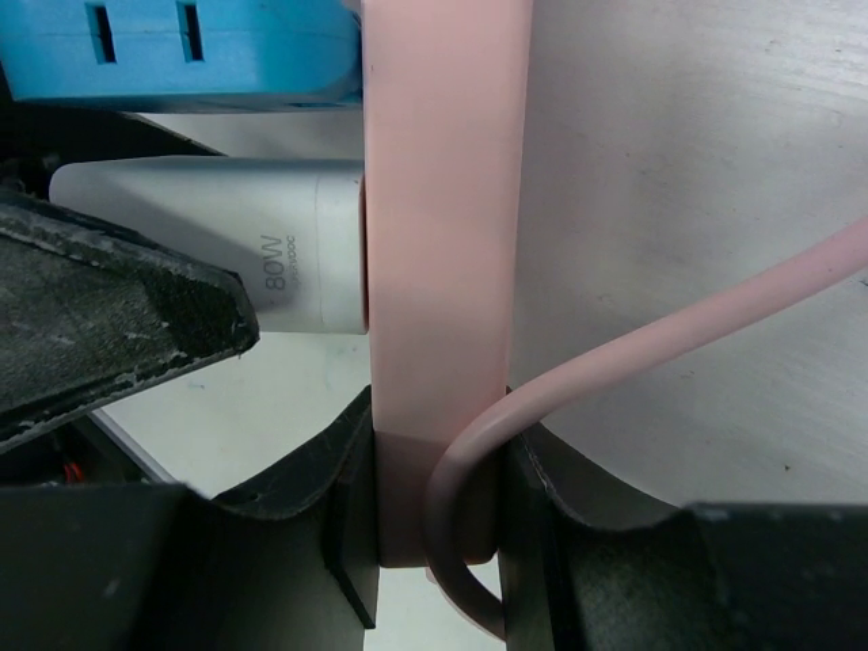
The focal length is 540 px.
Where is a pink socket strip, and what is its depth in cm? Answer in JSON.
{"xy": [444, 60], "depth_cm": 8.7}
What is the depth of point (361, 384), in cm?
21.1
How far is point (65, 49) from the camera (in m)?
0.08
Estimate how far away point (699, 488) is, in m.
0.15
